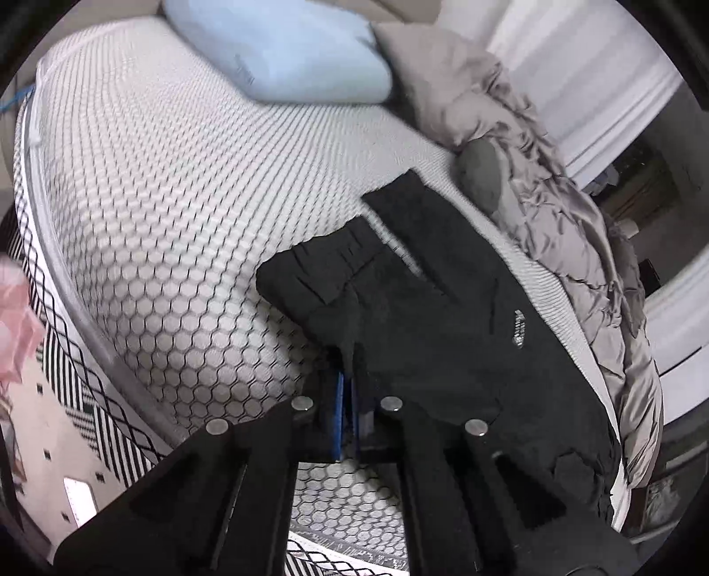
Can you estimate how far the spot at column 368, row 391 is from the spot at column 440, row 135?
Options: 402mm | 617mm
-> 617mm
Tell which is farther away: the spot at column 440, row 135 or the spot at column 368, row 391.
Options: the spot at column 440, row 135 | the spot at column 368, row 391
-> the spot at column 440, row 135
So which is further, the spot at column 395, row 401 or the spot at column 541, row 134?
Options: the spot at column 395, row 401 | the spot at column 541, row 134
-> the spot at column 541, row 134
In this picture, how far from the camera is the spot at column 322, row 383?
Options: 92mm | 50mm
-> 92mm
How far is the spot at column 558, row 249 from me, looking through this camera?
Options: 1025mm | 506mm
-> 506mm
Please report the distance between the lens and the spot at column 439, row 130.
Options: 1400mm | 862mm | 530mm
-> 530mm
